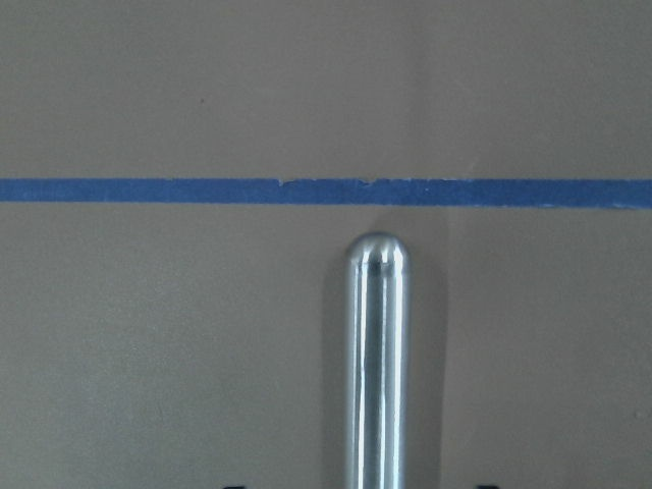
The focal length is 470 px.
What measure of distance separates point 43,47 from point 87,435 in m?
0.176

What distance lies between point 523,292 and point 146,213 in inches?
5.93

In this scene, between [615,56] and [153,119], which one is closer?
[615,56]

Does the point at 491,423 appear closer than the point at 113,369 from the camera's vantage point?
Yes

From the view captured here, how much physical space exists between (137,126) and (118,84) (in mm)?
17

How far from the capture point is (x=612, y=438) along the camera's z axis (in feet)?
0.596

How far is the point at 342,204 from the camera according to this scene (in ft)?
0.586

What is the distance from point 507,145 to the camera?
163 mm

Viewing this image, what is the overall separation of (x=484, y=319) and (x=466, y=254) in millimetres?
27

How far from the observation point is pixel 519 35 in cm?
15.3

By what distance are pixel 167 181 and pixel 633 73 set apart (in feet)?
0.552

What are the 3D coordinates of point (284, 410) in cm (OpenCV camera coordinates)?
(-1.8, 7.0, 20.5)

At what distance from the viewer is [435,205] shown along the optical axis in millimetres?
172

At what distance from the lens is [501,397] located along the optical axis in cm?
18.6

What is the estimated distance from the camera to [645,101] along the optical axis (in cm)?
15.2

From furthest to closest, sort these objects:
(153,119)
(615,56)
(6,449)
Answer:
(6,449), (153,119), (615,56)

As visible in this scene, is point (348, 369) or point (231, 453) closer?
point (348, 369)

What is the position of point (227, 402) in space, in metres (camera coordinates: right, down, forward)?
(-0.044, 0.069, 0.209)

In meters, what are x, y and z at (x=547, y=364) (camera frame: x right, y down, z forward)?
(0.084, 0.044, 0.179)

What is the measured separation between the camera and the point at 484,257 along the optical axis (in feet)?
0.570

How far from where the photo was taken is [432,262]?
0.178 meters

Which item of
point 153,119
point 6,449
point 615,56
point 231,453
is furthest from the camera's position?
point 6,449

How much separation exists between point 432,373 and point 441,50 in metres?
0.120
